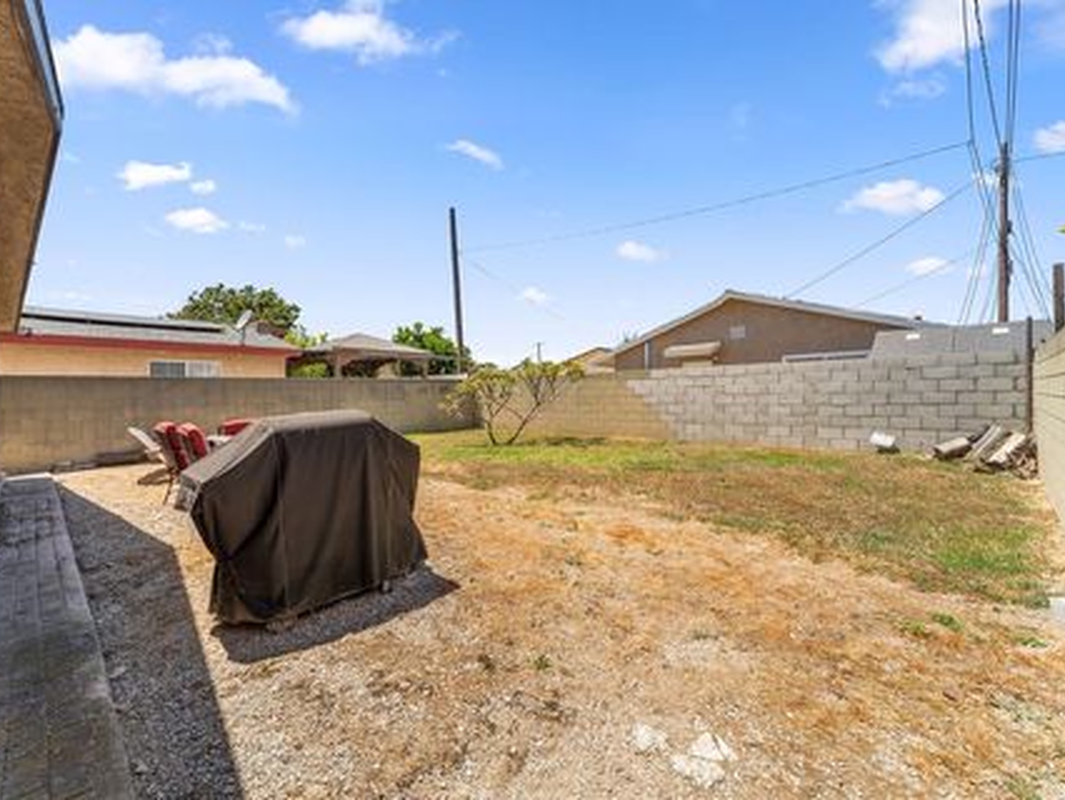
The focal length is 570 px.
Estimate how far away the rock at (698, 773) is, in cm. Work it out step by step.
Edges: (670, 762), (725, 776)
True size: about 21.3 cm
Size in pixels = sqrt((725 - 670)^2 + (776 - 762)^2) = 57 px
Distance = focal length * true size / size in pixels = 570 * 21.3 / 57 = 213.0 cm
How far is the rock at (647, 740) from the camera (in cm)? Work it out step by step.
Edges: (631, 738), (666, 738)
True size: about 14.5 cm
Size in pixels = 666 - 631 = 35 px
Distance = focal length * true size / size in pixels = 570 * 14.5 / 35 = 236.1 cm
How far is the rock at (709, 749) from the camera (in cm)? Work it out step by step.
Edges: (690, 744), (735, 758)
True size: about 18.7 cm
Size in pixels = sqrt((735 - 690)^2 + (758 - 744)^2) = 47 px
Distance = focal length * true size / size in pixels = 570 * 18.7 / 47 = 226.8 cm
